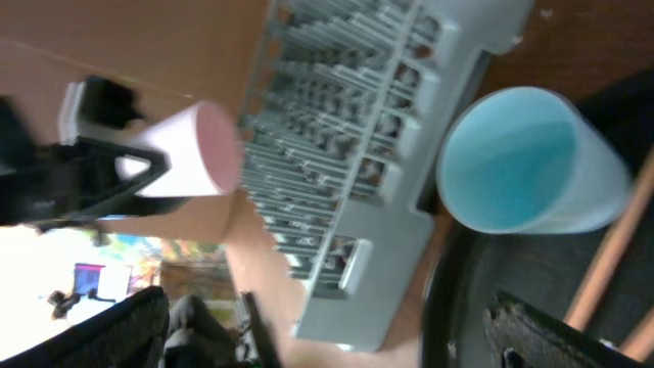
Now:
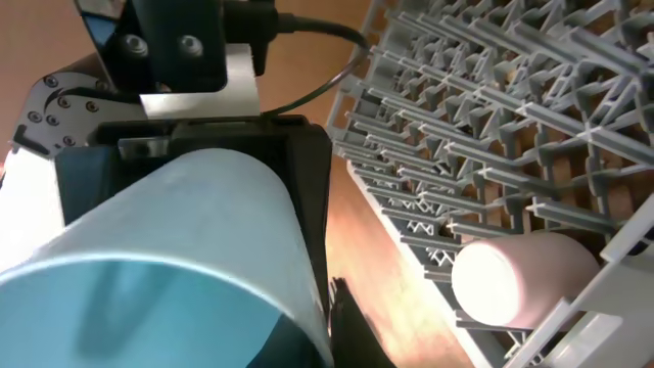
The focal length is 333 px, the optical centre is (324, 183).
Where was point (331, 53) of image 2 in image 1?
[238, 98]
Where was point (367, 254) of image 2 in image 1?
[268, 264]
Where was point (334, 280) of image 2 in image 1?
[245, 297]
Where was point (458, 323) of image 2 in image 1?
[293, 276]
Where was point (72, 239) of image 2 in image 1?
moved
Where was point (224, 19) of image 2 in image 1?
moved
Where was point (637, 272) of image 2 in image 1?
[362, 204]
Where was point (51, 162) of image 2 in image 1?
out of view
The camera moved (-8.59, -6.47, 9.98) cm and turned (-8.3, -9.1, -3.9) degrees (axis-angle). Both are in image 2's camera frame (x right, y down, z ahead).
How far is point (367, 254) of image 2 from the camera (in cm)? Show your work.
In image 1: (268, 264)
Lens distortion: small
With the camera's turn undone = (268, 264) rotated by (8.3, 9.1, 3.9) degrees = (319, 211)
Disparity in x = 319 − 367 = -48 px
Pixels from centre = 319 − 324 = -5 px
Depth = (focal length × move right − pixels from centre × move ahead) ÷ disparity = (333 × (-8.59) − (-5) × 9.98) ÷ (-48) = (-2860.47 − (-49.9)) ÷ (-48) = -2810.57 ÷ (-48) = 58.6 cm
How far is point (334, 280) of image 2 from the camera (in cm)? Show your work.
In image 1: (245, 297)
Lens distortion: small
With the camera's turn undone = (245, 297) rotated by (8.3, 9.1, 3.9) degrees = (296, 240)
Disparity in y = 240 − 280 = -40 px
Pixels from centre = 240 − 183 = 57 px
Depth = (focal length × move down − pixels from centre × move ahead) ÷ disparity = (333 × (-6.47) − 57 × 9.98) ÷ (-40) = (-2154.51 − 568.86) ÷ (-40) = -2723.37 ÷ (-40) = 68.1 cm
